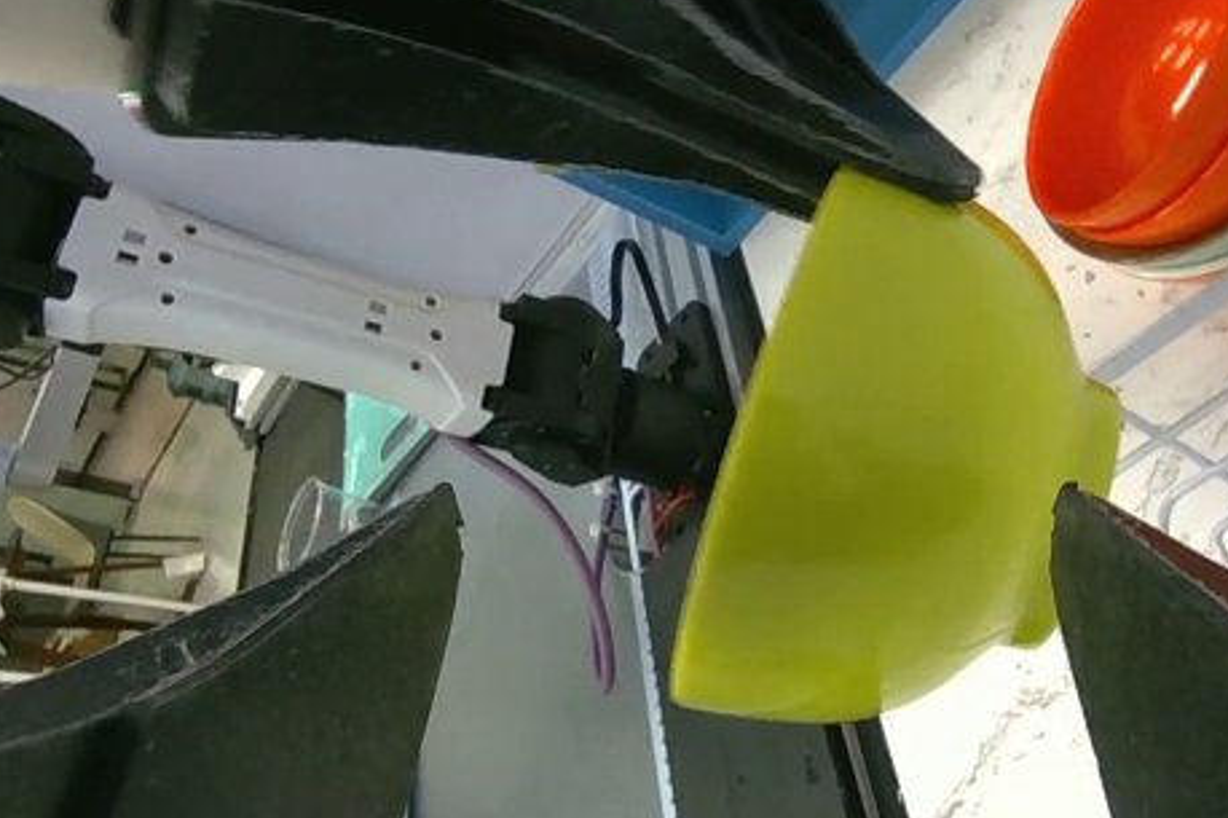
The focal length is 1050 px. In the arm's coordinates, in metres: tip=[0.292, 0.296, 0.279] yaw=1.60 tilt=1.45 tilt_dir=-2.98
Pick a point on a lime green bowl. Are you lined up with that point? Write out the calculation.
Lime green bowl: pixel (918, 422)
Where the gripper would land if lowered vertically: (782, 526)
Gap right in the image ≈ 0.017 m
Gap up in the image ≈ 0.015 m
Image right, in the arm's axes = (cos(yaw), sin(yaw)) = (cos(1.60), sin(1.60)) = (-0.029, 1.000)
Image up, in the arm's axes = (-sin(yaw), cos(yaw)) = (-1.000, -0.029)
Move = gap right × image right + gap up × image up = 0.017 × (-0.029, 1.000) + 0.015 × (-1.000, -0.029) = (-0.015, 0.017) m
New position = tip + move = (0.292, 0.296) + (-0.015, 0.017) = (0.277, 0.313) m
Length of the move = √((-0.015)² + 0.017²) = 0.023 m
Lined up (within 0.02 m)? 0.023 ≥ 0.02, so no
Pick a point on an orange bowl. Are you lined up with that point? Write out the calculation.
Orange bowl: pixel (1162, 52)
Where the gripper would land if lowered vertically: (782, 526)
Gap right in the image ≈ 0.007 m
Gap up in the image ≈ 0.227 m
Image right, in the arm's axes = (cos(yaw), sin(yaw)) = (cos(1.60), sin(1.60)) = (-0.029, 1.000)
Image up, in the arm's axes = (-sin(yaw), cos(yaw)) = (-1.000, -0.029)
Move = gap right × image right + gap up × image up = 0.007 × (-0.029, 1.000) + 0.227 × (-1.000, -0.029) = (-0.227, 0.000) m
New position = tip + move = (0.292, 0.296) + (-0.227, 0.000) = (0.065, 0.296) m
Length of the move = √((-0.227)² + 0.000²) = 0.227 m
Lined up (within 0.02 m)? 0.227 ≥ 0.02, so no
